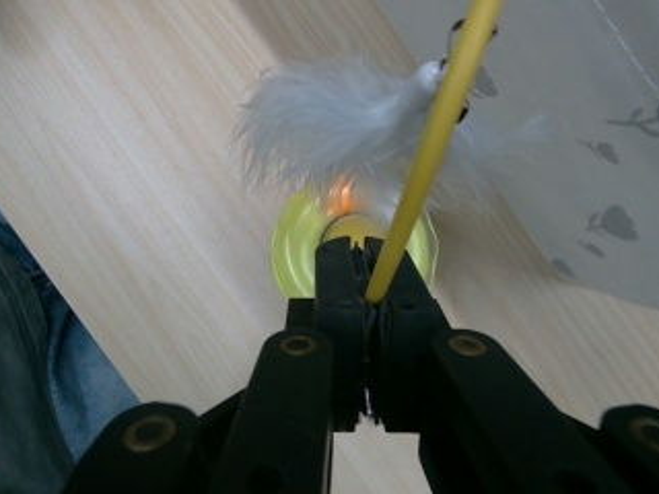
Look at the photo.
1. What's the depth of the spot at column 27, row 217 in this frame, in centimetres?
33.3
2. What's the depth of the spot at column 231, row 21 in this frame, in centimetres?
32.1
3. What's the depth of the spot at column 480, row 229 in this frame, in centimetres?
33.1
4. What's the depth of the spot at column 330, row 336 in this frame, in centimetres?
8.4
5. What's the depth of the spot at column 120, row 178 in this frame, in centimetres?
33.0
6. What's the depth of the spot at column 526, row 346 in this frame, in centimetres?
33.7
